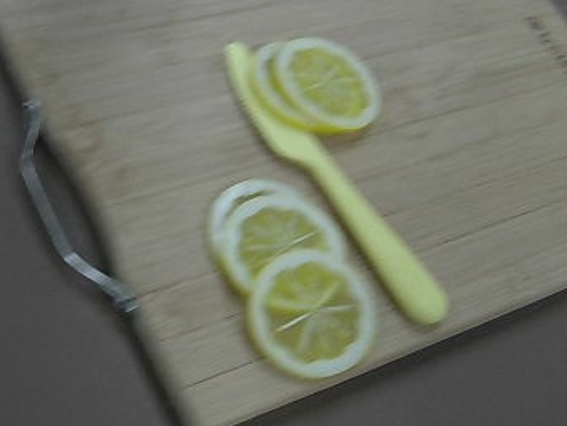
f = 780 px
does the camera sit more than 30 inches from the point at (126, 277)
No.

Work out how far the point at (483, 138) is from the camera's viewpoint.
It's 465 millimetres away.

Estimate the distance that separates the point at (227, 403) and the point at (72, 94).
Just about 179 millimetres.

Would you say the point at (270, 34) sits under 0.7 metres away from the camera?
Yes.

